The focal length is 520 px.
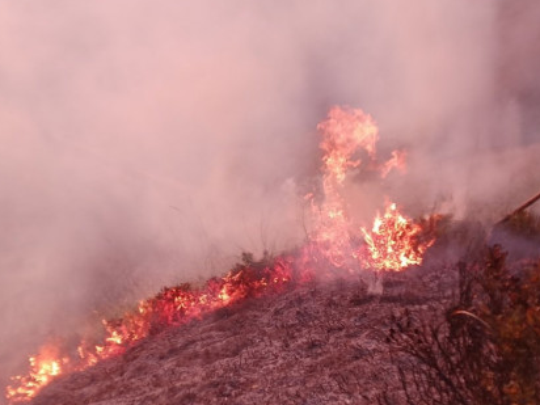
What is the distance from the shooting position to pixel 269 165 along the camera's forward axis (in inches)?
519

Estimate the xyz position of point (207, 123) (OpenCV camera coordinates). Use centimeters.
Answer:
(-166, -216, 1498)

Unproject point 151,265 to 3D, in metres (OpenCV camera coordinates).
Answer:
(-2.33, 1.27, 10.92)

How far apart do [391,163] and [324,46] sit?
13.8m

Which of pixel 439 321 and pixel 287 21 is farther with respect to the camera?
pixel 287 21

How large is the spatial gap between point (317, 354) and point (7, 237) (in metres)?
10.1

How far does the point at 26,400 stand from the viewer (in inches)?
237

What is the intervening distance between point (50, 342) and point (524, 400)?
28.9 feet

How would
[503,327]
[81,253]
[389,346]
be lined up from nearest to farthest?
1. [503,327]
2. [389,346]
3. [81,253]

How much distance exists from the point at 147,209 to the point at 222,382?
8263mm

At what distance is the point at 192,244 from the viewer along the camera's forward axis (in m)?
10.7

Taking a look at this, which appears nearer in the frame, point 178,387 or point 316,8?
point 178,387

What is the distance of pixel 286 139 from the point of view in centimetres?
1663

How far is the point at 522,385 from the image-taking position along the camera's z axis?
213cm

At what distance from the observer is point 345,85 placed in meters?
21.2

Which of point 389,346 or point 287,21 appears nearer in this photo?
point 389,346

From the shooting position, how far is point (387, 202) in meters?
9.14

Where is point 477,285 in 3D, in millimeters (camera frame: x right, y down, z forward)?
(1700, 676, 4095)

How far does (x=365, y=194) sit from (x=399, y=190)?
2.25 ft

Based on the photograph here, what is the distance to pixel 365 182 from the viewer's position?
10970 millimetres

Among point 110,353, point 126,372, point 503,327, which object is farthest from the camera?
point 110,353

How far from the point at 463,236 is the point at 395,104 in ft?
48.4

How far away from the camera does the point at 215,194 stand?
39.1 ft
